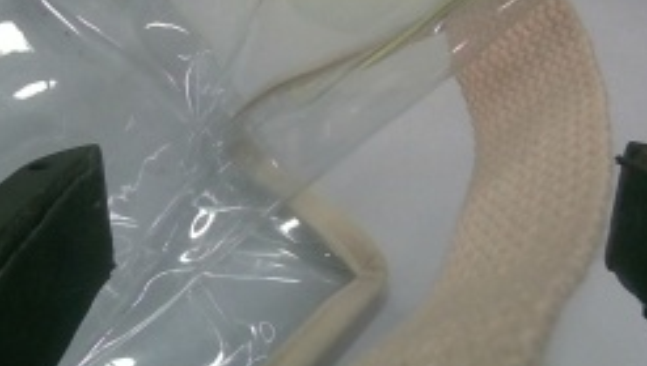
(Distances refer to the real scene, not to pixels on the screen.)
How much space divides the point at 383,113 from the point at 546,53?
0.130 metres

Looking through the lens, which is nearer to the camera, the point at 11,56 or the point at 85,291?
the point at 85,291

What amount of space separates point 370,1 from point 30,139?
0.177 m

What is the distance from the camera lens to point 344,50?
0.841ft

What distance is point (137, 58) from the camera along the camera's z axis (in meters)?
0.232

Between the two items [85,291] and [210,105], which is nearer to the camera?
[85,291]

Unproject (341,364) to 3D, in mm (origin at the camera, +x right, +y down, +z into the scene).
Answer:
(5, 50, 161)

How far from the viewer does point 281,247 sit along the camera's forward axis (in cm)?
18.0

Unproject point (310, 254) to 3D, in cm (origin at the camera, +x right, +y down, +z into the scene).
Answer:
(-0.4, 2.2, 18.0)

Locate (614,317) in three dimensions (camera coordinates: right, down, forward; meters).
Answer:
(0.091, 0.042, 0.186)

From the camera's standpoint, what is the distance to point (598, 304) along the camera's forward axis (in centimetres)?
18.8

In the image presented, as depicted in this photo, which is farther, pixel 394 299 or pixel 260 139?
pixel 260 139

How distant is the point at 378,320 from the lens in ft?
0.565

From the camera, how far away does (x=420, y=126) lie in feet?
0.754

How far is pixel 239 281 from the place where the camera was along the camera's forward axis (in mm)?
170

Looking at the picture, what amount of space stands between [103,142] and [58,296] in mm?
134

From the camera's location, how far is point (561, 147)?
9.9cm

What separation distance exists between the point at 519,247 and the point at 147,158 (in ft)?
0.454

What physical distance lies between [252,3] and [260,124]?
0.086m

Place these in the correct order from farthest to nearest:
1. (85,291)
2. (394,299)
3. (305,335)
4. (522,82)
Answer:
1. (394,299)
2. (305,335)
3. (522,82)
4. (85,291)

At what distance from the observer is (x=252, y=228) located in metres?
0.182

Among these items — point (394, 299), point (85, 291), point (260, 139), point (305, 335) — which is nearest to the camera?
point (85, 291)

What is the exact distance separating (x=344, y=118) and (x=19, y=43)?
0.458ft
